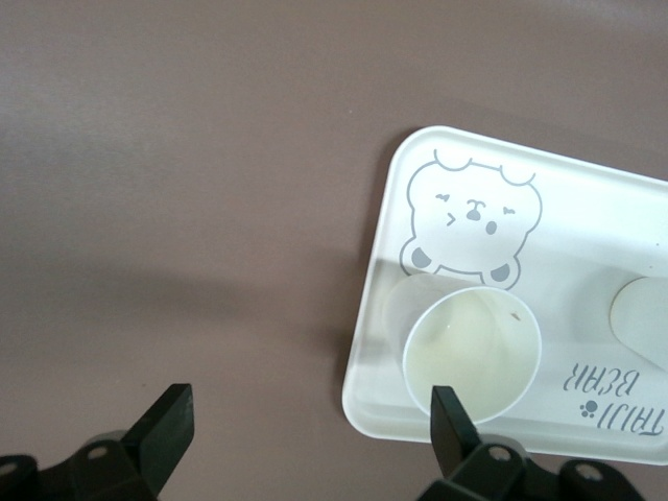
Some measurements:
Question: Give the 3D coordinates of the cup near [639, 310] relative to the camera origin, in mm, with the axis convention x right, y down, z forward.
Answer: (224, 41, 298)

